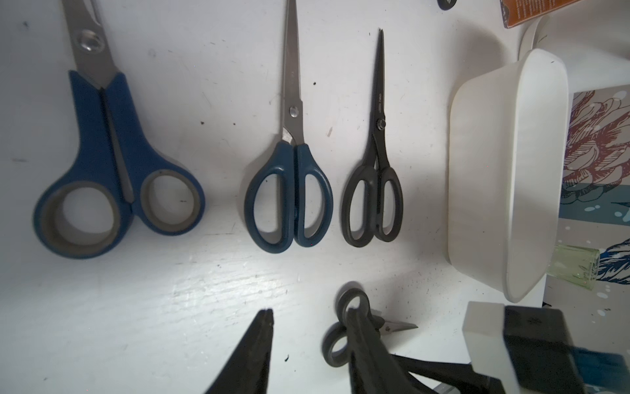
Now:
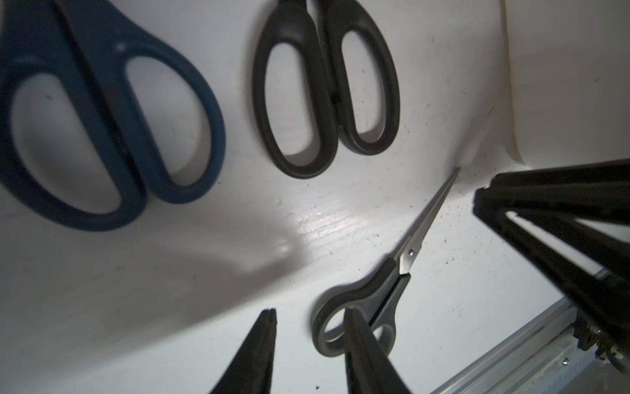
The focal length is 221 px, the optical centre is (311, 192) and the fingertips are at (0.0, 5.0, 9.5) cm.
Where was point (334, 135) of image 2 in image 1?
[374, 228]
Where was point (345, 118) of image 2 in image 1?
[379, 220]
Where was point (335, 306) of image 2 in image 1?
[337, 335]
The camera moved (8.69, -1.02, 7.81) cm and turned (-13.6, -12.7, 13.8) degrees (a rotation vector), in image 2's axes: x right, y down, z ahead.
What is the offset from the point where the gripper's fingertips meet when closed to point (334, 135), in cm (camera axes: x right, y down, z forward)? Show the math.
In image 1: (374, 228)
Lens distortion: small
With the camera's turn undone = (374, 228) rotated by (13.6, 12.7, -13.8) degrees = (432, 152)
Parallax in x = 432 − 334 = 98 px
Pixels from centre = 432 − 311 = 121 px
Depth = (focal length × move right − pixels from centre × move ahead) / parallax = (221 × 8.69 − 121 × 7.81) / 98 = (1920.49 − 945.01) / 98 = 975.48 / 98 = 10.0 cm
Right of the camera ≈ 1.0 cm
Down from the camera ≈ -2.4 cm
From the fingertips = (right, down, depth) − fingertips = (1.0, -2.4, 10.0) − (0.0, 5.0, 9.5) = (1.0, -7.4, 0.5) cm
Would the fingertips close on that exact spot? no
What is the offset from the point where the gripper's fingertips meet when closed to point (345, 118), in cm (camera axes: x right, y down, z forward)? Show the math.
In image 1: (379, 220)
Lens distortion: small
With the camera's turn undone = (379, 220) rotated by (13.6, 12.7, -13.8) degrees = (437, 142)
Parallax in x = 437 − 345 = 92 px
Pixels from centre = 437 − 311 = 126 px
Depth = (focal length × move right − pixels from centre × move ahead) / parallax = (221 × 8.69 − 126 × 7.81) / 92 = (1920.49 − 984.06) / 92 = 936.43 / 92 = 10.2 cm
Right of the camera ≈ 1.5 cm
Down from the camera ≈ -3.2 cm
From the fingertips = (right, down, depth) − fingertips = (1.5, -3.2, 10.2) − (0.0, 5.0, 9.5) = (1.5, -8.2, 0.7) cm
Would the fingertips close on that exact spot? no
